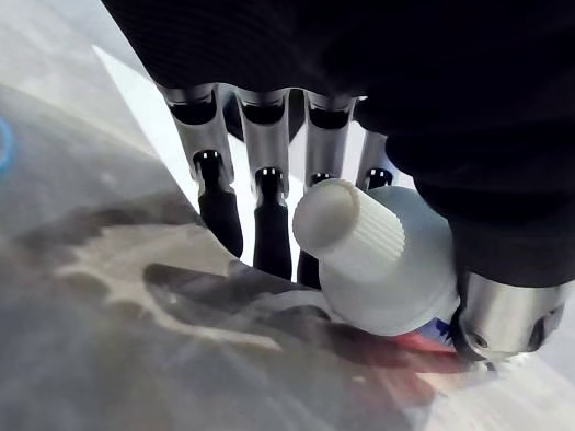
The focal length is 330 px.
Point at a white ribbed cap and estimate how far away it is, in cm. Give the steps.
Location: (359, 245)
Opposite edges: (301, 200), (396, 263)
Apparent size = √((396 - 301)² + (263 - 200)²) = 114 px
Actual size ≈ 3.4 cm
Depth = focal length · actual size / apparent size = 330 · 3.4 / 114 = 9.8 cm
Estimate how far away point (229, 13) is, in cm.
6.0
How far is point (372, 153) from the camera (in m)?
0.146
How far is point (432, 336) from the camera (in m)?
0.124
